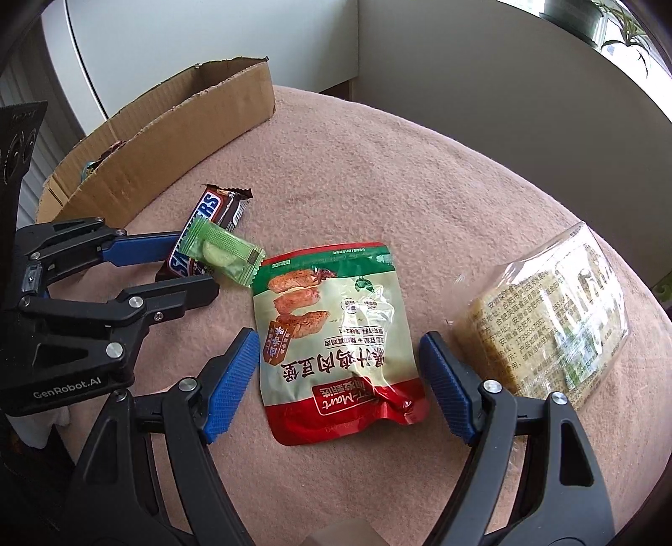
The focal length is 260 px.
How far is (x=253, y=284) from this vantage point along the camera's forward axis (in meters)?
0.13

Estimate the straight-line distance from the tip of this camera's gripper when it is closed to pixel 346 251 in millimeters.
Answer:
45

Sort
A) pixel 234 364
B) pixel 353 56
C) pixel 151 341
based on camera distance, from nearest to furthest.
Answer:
pixel 234 364
pixel 151 341
pixel 353 56

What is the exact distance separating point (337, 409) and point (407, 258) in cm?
8.6

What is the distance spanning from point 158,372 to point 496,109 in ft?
2.28

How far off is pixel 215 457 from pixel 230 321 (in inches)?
2.82

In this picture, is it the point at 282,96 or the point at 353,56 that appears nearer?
the point at 282,96

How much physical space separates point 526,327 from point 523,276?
22 mm

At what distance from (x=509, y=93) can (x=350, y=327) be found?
0.61 m

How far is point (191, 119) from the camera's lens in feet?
0.51

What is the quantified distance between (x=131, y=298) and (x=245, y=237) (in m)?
0.08

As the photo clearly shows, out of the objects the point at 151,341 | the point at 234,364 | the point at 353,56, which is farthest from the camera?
the point at 353,56

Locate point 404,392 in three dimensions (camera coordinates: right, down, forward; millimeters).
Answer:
(28, 53, 96)

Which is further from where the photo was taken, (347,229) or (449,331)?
(347,229)

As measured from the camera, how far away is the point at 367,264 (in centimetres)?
13.4

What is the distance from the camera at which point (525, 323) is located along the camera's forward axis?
0.08m

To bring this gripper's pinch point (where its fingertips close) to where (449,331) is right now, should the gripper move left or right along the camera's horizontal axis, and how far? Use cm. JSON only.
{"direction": "right", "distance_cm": 5.5}

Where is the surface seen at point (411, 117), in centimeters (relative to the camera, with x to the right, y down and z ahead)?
(20.1, -40.0, 59.8)

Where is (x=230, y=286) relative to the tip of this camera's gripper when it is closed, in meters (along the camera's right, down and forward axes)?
(-0.060, -0.025, 0.004)

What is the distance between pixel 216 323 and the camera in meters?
0.12

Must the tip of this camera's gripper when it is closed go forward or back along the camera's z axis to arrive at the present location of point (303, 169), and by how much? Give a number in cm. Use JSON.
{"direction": "forward", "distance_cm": 4.9}

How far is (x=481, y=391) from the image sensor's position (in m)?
0.07

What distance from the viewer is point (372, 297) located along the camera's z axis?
123 mm

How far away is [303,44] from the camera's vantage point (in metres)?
0.40

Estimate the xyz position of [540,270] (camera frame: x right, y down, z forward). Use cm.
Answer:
(8.8, 0.2, 8.7)

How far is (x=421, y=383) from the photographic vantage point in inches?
4.08

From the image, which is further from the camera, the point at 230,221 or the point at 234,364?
the point at 230,221
